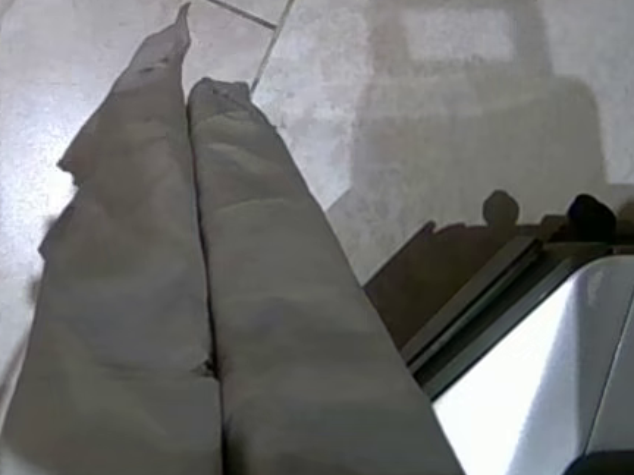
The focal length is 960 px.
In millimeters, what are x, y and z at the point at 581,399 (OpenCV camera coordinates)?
(116, 73, 489)

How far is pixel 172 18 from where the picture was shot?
2.256ft

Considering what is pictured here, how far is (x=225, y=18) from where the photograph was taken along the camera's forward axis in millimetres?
697

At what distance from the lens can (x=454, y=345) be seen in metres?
0.498

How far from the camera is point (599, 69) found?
2.502ft

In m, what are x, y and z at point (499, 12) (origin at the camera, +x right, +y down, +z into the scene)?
(0.130, -0.168, 0.744)

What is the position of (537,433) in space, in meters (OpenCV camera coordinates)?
(0.097, 0.088, 0.486)

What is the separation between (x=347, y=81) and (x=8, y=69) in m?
0.249

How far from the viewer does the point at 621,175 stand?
2.525 ft

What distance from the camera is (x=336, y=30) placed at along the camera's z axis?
2.349 feet

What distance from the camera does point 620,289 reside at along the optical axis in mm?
491

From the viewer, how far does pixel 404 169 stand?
2.402 feet

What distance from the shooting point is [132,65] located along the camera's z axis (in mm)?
687
